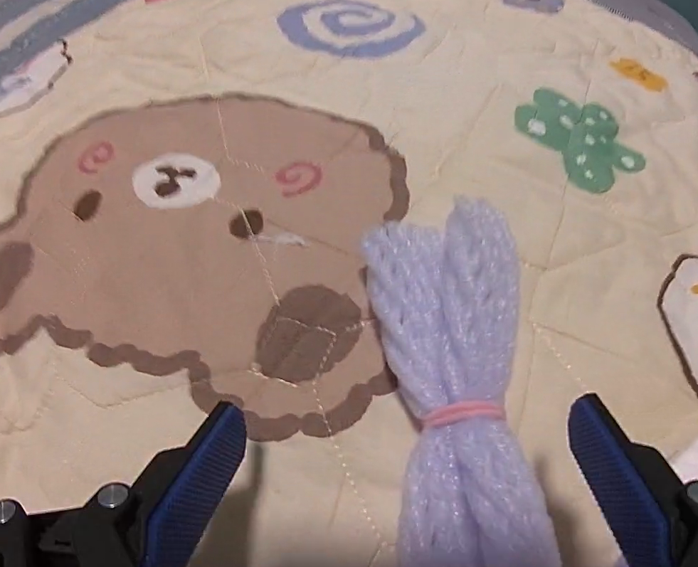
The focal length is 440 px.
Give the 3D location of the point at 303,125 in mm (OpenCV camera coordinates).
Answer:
(-27, -86, 229)

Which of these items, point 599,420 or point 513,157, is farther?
point 513,157

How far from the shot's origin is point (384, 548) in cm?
12.0

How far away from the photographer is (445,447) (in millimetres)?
117

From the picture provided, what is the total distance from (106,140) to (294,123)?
0.368 feet

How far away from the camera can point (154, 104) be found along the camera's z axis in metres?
0.236

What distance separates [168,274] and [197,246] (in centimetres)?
1.8

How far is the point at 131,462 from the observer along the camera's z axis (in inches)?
5.07

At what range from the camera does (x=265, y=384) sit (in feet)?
0.493

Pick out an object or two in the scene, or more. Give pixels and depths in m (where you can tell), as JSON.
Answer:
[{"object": "lilac foam net", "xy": [449, 371]}, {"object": "bed", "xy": [50, 442], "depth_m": 0.127}]

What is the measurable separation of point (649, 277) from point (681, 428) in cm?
8.2

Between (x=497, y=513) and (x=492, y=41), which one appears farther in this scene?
(x=492, y=41)

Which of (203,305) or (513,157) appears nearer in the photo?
(203,305)

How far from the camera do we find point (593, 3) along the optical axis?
0.393m

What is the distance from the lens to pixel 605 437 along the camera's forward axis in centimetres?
8.3

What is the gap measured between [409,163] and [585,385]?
136 millimetres

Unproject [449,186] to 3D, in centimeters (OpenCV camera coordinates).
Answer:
(4.9, -4.8, 20.9)

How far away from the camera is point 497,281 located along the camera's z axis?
0.457 feet
